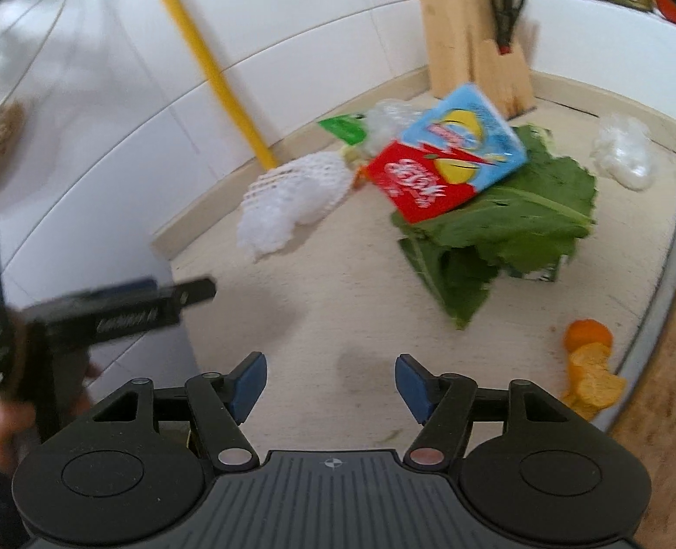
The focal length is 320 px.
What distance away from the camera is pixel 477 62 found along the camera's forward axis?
321 mm

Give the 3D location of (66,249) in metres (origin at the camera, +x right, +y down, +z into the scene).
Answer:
(-0.358, -0.036, 0.322)

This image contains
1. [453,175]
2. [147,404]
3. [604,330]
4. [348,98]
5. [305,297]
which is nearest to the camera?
[147,404]

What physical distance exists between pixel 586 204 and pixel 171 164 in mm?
432

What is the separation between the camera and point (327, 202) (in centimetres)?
33.1

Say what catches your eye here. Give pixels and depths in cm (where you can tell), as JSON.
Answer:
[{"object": "green wrapper", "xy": [344, 126], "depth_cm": 31.9}, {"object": "large green leaf", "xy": [499, 226], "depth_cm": 18.9}, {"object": "wooden knife block", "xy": [473, 47], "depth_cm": 30.9}, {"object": "yellow pole", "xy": [220, 82], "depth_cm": 32.3}, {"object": "plastic wad", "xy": [621, 152]}, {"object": "white foam fruit net", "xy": [285, 200]}]

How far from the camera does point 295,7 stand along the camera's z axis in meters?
0.324

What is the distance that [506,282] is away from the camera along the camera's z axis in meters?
0.219

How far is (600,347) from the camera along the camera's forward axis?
14.2 cm

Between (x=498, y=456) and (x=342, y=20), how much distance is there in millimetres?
511

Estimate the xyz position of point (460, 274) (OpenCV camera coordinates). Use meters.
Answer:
(0.082, -0.001, 0.208)

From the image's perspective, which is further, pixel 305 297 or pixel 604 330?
pixel 305 297

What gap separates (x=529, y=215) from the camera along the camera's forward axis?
0.176 m

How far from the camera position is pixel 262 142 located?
1.241 ft

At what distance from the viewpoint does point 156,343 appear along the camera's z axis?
0.470 meters

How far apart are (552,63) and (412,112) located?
30.7 centimetres

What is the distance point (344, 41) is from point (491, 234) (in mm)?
379

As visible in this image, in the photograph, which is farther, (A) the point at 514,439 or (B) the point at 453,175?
(B) the point at 453,175
